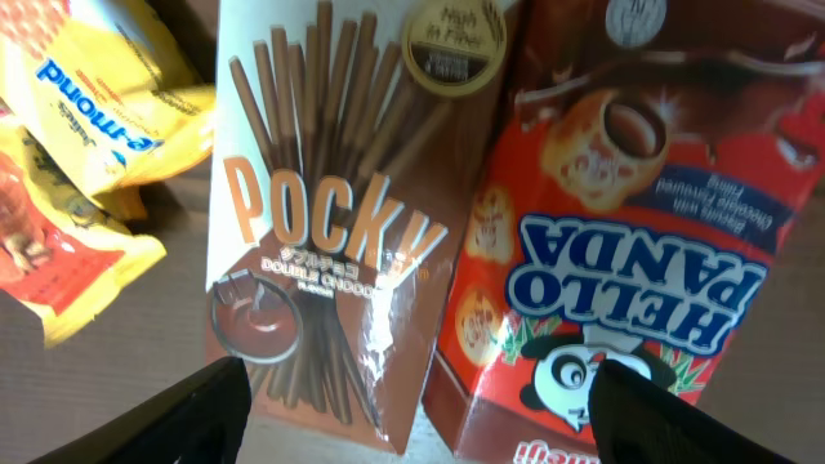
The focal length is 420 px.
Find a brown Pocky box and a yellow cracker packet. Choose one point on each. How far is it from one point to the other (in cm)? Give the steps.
Brown Pocky box: at (359, 79), depth ≈ 10.4 cm
Yellow cracker packet: at (107, 98), depth ≈ 11.7 cm
Offset in the image plane ≈ 7.3 cm
Depth offset = 11.7 − 10.4 = 1.3 cm
Distance = √(offset in the image plane² + depth offset²) = √(7.3² + 1.3²) = 7.4 cm
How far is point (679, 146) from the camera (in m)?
0.087
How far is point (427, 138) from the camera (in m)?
0.107
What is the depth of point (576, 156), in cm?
9.2
